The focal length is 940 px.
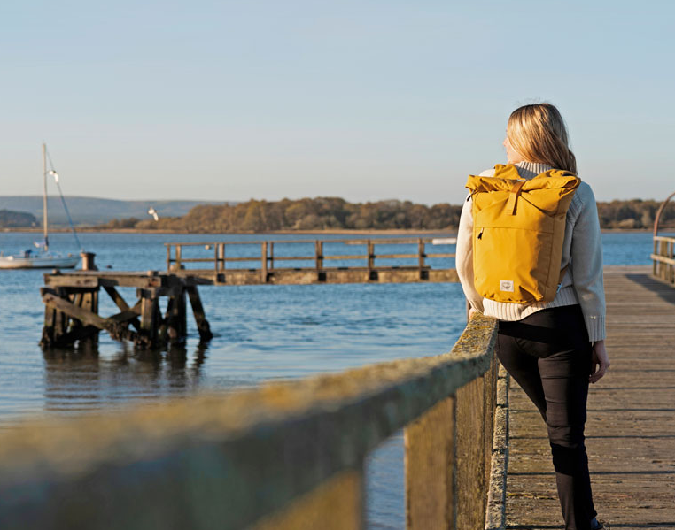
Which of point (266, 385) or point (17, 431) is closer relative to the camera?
point (17, 431)

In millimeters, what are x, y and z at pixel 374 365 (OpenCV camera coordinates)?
(56, 154, 1429)

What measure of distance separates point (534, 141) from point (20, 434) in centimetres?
318

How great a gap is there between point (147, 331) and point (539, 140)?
71.2ft

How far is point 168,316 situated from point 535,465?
2122 cm

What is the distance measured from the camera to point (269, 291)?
63304 millimetres

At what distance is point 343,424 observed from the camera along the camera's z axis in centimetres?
93

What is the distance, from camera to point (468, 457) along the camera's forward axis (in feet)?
9.80

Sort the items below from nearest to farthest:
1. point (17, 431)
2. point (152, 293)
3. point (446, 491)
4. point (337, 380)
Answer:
point (17, 431)
point (337, 380)
point (446, 491)
point (152, 293)

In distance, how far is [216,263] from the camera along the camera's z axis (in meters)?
30.8

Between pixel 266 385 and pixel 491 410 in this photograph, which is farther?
pixel 491 410

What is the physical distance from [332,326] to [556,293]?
3152 centimetres

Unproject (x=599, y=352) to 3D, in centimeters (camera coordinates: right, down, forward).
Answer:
(98, 33, 356)

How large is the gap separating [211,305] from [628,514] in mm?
42898

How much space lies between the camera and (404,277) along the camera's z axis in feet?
101

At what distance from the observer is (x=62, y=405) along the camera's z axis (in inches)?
676

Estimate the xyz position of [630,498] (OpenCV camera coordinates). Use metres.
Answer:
(1.49, 1.19, 4.82)

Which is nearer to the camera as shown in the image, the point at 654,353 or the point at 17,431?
the point at 17,431

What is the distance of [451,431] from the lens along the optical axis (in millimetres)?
2039

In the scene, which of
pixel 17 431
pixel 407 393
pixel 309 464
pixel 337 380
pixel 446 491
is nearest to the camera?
pixel 17 431

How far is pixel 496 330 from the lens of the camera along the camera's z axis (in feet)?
12.5

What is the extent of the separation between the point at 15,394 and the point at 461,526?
17.4 metres

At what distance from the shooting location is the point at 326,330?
3301 centimetres
